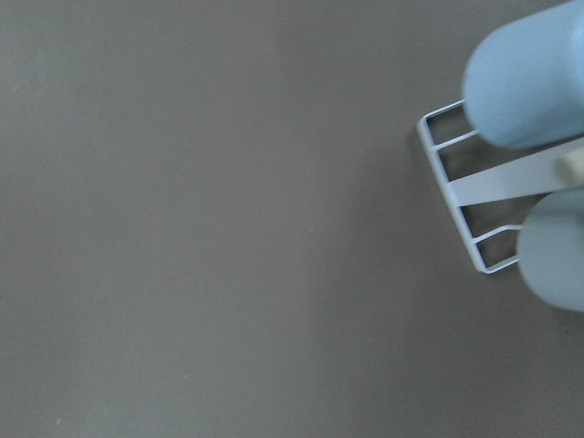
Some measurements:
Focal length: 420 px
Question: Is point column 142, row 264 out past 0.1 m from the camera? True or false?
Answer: True

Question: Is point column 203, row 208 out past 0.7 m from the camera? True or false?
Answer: False

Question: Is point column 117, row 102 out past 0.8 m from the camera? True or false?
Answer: False

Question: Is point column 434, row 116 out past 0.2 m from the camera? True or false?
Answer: True

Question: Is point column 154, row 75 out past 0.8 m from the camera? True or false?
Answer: False

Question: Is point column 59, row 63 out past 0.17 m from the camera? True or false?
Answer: True

